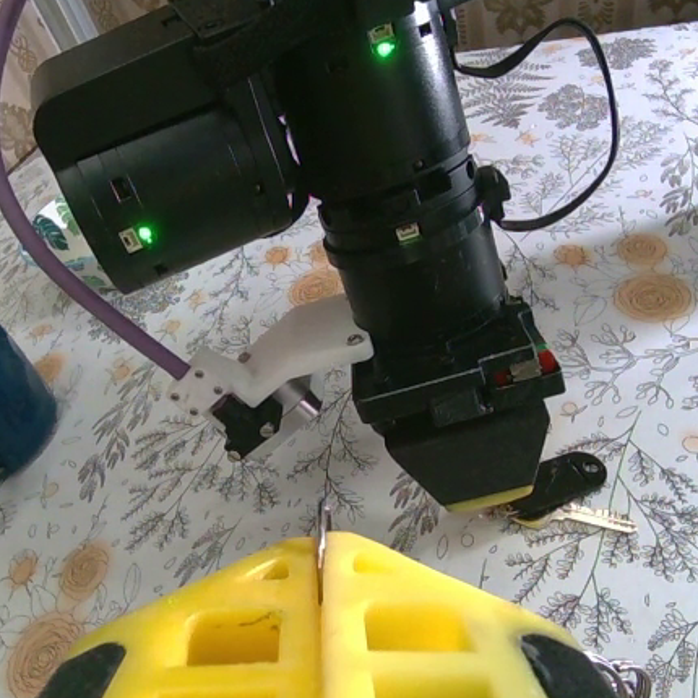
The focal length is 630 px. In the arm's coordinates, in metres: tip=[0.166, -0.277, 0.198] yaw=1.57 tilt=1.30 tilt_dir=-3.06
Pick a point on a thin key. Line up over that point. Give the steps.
Thin key: at (603, 518)
Spot straight below the gripper: below the image
Offset right in the image ≈ 0.075 m
Offset up in the image ≈ 0.101 m
Image right, in the arm's axes = (cos(yaw), sin(yaw)) = (cos(1.57), sin(1.57)) = (0.001, 1.000)
Image up, in the arm's axes = (-sin(yaw), cos(yaw)) = (-1.000, 0.001)
Move = offset right × image right + offset up × image up = 0.075 × (0.001, 1.000) + 0.101 × (-1.000, 0.001) = (-0.101, 0.075) m
Goal = tip + move = (0.166, -0.277) + (-0.101, 0.075) = (0.065, -0.202) m
Distance to move = √((-0.101)² + 0.075²) = 0.126 m
Lined up to begin with (within 0.02 m)? 0.126 ≥ 0.02, so no
